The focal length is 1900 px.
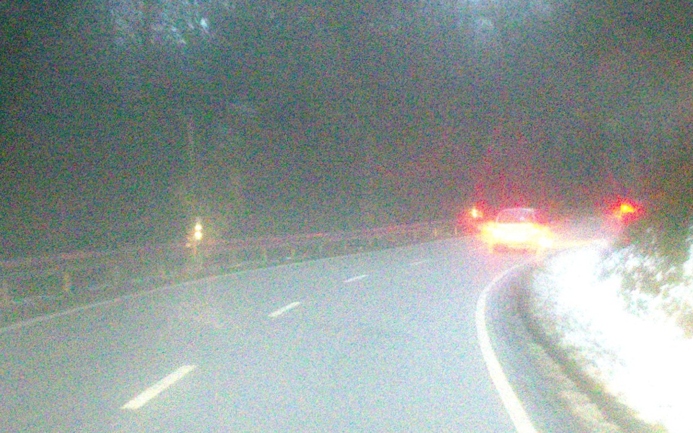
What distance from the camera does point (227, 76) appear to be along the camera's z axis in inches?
2282

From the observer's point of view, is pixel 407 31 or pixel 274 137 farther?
pixel 407 31

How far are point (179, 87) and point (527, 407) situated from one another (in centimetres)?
4246

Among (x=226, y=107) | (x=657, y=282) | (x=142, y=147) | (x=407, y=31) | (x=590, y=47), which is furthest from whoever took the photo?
(x=407, y=31)

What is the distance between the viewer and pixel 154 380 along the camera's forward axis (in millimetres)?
16189

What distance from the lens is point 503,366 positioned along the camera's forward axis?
64.1 feet

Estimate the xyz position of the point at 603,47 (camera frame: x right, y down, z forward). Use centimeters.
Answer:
(809, -528, 5975)

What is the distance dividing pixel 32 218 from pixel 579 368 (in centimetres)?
2507

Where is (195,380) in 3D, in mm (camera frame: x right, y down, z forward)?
(-1360, 1458, 17023)

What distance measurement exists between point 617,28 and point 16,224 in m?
20.7

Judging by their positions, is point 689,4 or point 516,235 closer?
point 689,4

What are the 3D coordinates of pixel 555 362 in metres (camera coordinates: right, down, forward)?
(2.22, 1.54, 20.18)

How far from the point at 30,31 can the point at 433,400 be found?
28.2 metres

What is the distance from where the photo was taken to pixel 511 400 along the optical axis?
15.8 meters

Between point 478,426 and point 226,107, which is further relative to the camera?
point 226,107

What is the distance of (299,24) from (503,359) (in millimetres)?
46158

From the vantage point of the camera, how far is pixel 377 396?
15.8 metres

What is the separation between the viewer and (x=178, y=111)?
56855 millimetres

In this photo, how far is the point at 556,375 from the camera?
19.0 meters

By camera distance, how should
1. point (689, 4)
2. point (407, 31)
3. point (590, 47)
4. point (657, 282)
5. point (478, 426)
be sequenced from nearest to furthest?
point (478, 426), point (657, 282), point (689, 4), point (590, 47), point (407, 31)

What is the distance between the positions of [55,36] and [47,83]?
6892mm

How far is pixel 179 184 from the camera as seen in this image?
190 ft

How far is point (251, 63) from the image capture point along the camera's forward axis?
58527mm
